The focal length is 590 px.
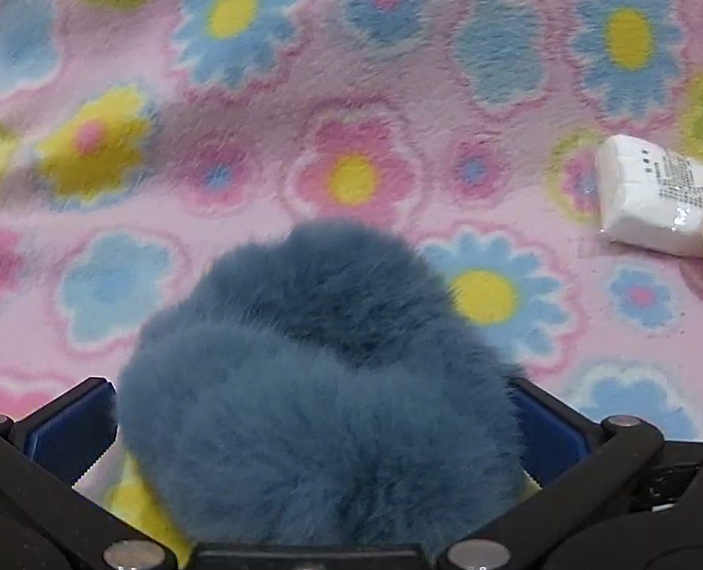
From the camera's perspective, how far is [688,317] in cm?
19.2

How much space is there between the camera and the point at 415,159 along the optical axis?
25.0cm

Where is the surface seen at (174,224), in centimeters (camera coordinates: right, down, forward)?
(-7.2, -2.4, 23.0)

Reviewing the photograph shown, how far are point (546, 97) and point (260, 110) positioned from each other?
0.426 feet

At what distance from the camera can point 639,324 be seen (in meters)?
0.191

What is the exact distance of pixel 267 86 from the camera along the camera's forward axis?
23.6 cm

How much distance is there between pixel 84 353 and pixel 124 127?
0.332 feet

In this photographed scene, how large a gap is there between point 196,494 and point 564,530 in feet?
0.209

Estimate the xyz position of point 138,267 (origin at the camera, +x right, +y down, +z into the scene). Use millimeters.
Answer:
(-81, -6, 212)

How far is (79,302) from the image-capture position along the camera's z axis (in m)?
0.198

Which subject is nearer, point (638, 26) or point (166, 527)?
point (166, 527)

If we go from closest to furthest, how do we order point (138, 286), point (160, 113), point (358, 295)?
point (358, 295)
point (138, 286)
point (160, 113)

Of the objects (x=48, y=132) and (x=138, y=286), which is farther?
(x=48, y=132)

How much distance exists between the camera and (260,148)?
24.5 centimetres

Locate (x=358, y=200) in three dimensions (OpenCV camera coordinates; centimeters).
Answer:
(0.3, -3.6, 24.5)

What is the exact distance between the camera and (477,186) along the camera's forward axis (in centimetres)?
25.0

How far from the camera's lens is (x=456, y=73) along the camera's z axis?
0.244 metres

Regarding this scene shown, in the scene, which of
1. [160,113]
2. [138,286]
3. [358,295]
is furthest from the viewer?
[160,113]

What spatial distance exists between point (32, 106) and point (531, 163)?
9.28 inches

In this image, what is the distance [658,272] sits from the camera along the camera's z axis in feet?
0.697

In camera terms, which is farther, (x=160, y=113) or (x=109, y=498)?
(x=160, y=113)

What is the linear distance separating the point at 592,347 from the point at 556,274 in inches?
1.54

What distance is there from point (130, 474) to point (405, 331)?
0.287ft
